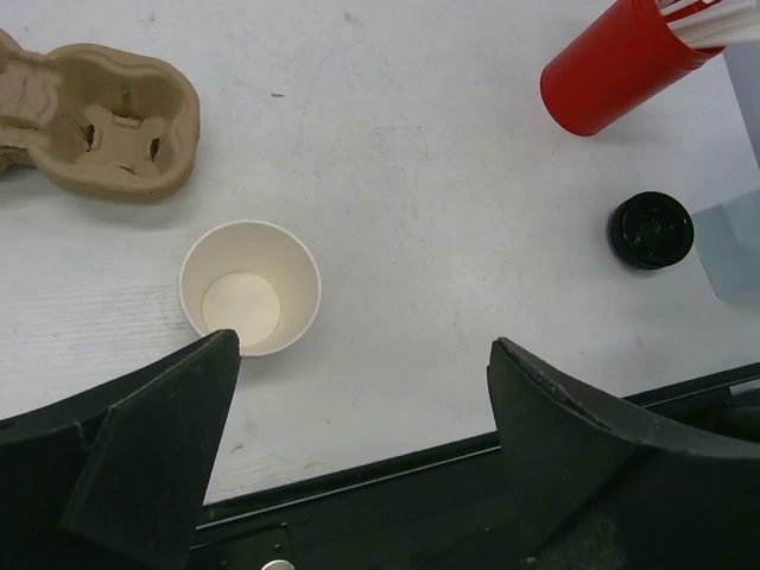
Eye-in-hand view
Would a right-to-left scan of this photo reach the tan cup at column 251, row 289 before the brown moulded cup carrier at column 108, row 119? yes
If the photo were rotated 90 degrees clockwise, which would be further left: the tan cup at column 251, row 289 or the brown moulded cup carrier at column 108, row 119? the tan cup
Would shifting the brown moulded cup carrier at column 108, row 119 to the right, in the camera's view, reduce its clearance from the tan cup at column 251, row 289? yes
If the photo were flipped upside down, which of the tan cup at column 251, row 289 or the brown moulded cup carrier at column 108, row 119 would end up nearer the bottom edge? the brown moulded cup carrier
